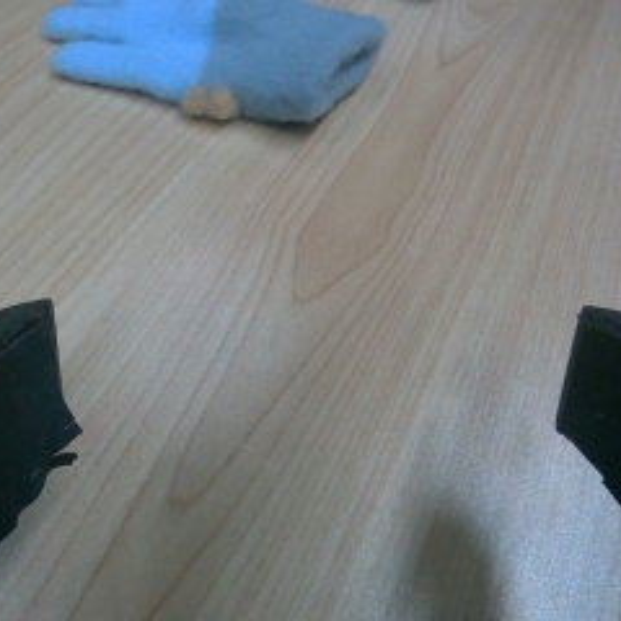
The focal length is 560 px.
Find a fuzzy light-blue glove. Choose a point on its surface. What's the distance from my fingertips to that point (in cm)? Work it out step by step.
Where the fingertips would meet: at (306, 348), depth: about 11.4 cm
Fuzzy light-blue glove: at (257, 58), depth: about 18.7 cm
Ahead = object depth - fingertip depth = 18.7 - 11.4 = 7.3 cm
Right of the fingertips: about -1.0 cm
Down from the fingertips: about -9.2 cm
Straight-line distance = sqrt(ahead^2 + right^2 + down^2) = sqrt(7.3^2 + (-1.0)^2 + (-9.2)^2) = 11.8 cm
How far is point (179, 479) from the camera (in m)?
0.116
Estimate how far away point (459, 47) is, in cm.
22.2
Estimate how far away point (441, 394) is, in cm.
12.9
